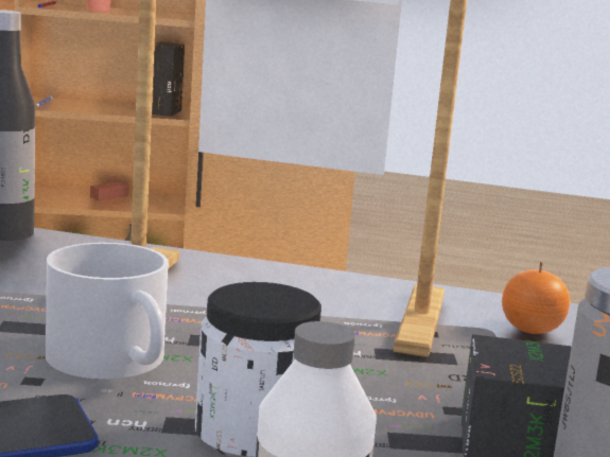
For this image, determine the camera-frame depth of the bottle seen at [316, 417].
49.9 centimetres
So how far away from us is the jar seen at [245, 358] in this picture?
64.8 centimetres
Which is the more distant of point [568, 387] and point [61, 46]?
point [61, 46]
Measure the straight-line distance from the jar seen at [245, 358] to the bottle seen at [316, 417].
15.5 centimetres
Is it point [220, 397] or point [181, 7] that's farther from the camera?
point [181, 7]
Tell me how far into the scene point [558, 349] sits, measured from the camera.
72.8 centimetres
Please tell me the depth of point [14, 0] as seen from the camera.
228.4 centimetres
